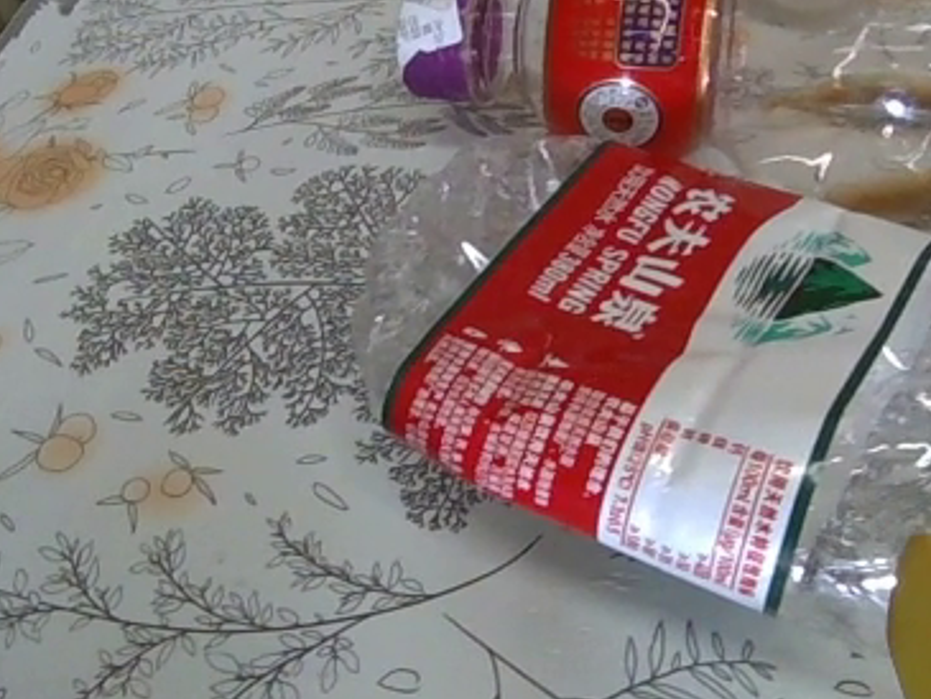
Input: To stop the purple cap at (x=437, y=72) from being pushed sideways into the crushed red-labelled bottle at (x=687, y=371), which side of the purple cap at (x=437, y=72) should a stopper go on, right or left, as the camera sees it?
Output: Right.
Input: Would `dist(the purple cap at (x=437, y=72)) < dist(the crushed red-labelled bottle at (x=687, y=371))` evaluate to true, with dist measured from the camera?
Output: No.
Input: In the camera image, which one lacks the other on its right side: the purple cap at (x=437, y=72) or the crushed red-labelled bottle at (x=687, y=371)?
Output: The crushed red-labelled bottle.
